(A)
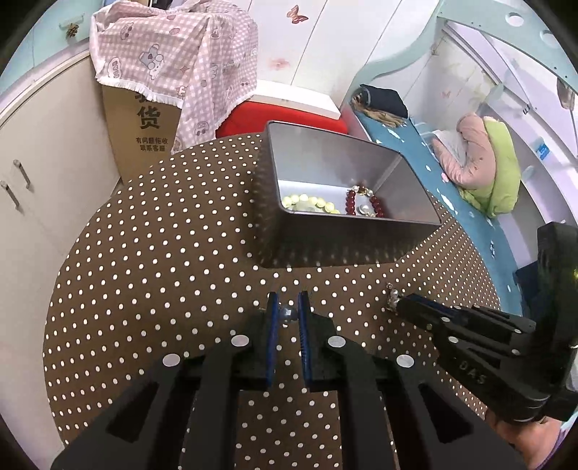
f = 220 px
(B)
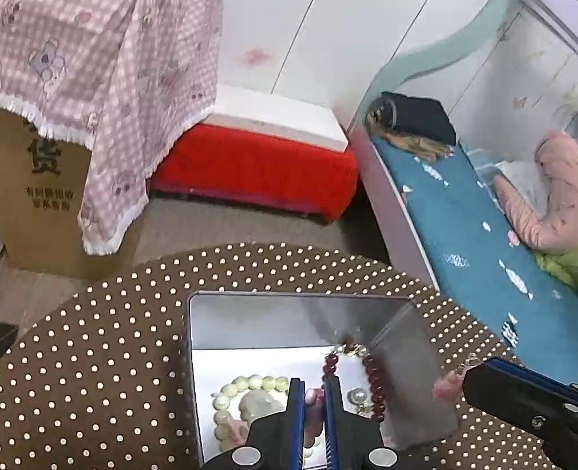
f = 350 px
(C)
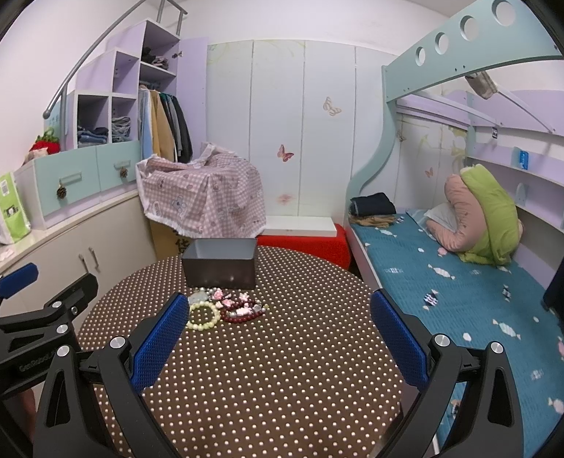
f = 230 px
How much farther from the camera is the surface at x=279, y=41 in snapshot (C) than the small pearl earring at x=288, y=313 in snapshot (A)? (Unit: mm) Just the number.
1211
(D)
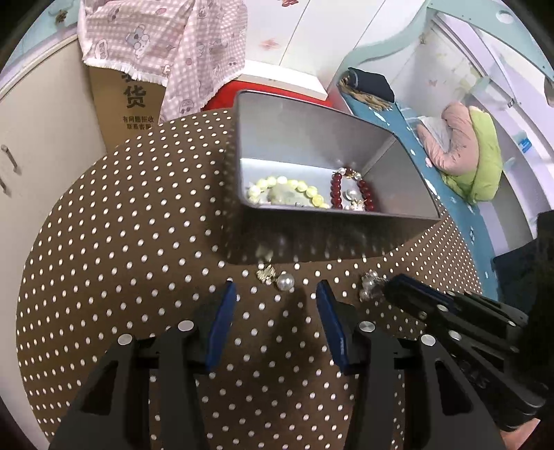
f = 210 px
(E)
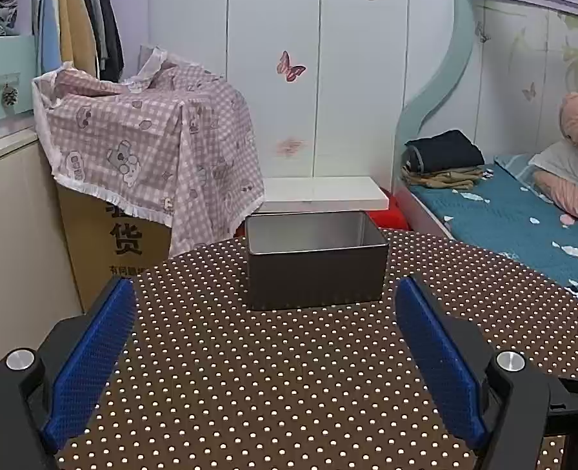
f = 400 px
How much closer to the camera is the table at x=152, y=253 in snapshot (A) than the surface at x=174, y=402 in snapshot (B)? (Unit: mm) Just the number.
44
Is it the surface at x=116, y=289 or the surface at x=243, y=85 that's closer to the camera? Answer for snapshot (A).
surface at x=116, y=289
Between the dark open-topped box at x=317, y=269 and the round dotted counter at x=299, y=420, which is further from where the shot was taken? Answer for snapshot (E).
dark open-topped box
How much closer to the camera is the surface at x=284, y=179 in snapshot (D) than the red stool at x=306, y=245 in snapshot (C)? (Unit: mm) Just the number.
1389
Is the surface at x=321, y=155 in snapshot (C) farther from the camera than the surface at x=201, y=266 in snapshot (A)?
Yep
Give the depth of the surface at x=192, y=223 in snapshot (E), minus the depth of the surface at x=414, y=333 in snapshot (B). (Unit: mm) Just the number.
791
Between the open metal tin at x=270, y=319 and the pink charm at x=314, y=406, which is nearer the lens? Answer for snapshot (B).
pink charm
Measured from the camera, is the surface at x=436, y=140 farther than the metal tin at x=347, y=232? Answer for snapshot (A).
Yep
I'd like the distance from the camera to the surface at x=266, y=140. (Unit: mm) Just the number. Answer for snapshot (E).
1773
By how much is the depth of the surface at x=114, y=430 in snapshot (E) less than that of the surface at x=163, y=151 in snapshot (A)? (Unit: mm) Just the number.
518
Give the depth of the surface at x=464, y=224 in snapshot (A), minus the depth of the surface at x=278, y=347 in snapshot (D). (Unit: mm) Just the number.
779
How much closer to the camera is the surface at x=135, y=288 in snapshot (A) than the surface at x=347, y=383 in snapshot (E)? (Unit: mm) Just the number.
189
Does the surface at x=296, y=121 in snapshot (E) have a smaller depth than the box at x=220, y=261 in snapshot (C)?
Nope
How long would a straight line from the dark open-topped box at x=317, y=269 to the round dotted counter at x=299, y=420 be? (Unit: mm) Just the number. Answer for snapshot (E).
160
